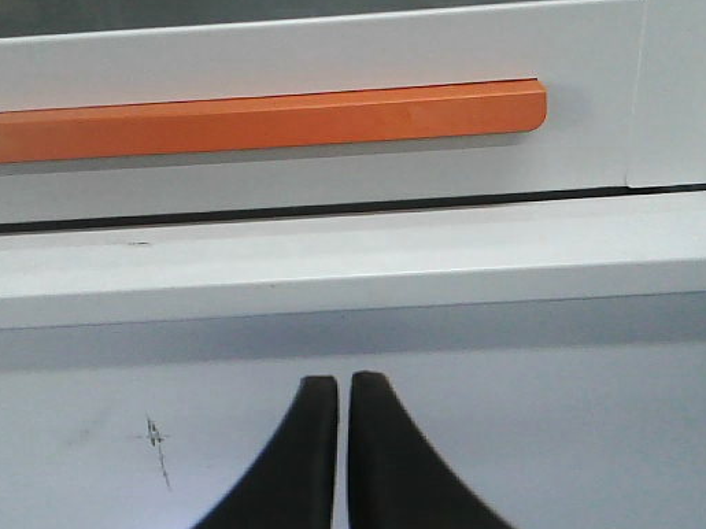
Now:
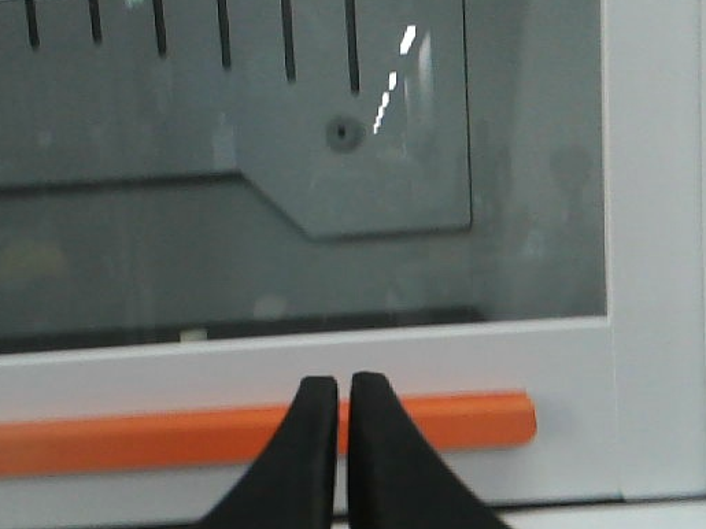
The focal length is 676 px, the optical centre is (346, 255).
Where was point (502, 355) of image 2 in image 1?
[517, 32]
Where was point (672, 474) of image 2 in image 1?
[683, 164]
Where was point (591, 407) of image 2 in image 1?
[608, 92]
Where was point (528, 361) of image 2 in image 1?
[546, 39]
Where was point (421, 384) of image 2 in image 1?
[423, 68]
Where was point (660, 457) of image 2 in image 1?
[673, 145]
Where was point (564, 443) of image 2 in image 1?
[573, 132]
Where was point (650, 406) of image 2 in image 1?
[673, 90]
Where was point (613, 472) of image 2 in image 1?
[621, 162]
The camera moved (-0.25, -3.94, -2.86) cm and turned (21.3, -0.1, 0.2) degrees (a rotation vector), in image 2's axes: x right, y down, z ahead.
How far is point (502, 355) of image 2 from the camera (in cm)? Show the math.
Match in image 1: (517, 32)
Lens distortion: small
With the camera's turn undone = (517, 32) rotated by (-21.3, 0.1, -0.2) degrees = (510, 290)
Parallax in y = 290 - 355 = -65 px
Pixels from centre = 290 - 255 = 35 px
Depth = (focal length × move down - pixels from centre × move ahead) / parallax = (676 × (-3.94) - 35 × (-2.86)) / (-65) = (-2663.44 - (-100.1)) / (-65) = -2563.34 / (-65) = 39.4 cm
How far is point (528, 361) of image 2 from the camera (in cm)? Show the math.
Match in image 1: (546, 39)
Lens distortion: small
With the camera's turn undone = (546, 39) rotated by (-21.3, 0.1, -0.2) degrees = (538, 297)
Parallax in y = 297 - 361 = -64 px
Pixels from centre = 297 - 255 = 42 px
Depth = (focal length × move down - pixels from centre × move ahead) / parallax = (676 × (-3.94) - 42 × (-2.86)) / (-64) = (-2663.44 - (-120.12)) / (-64) = -2543.32 / (-64) = 39.7 cm
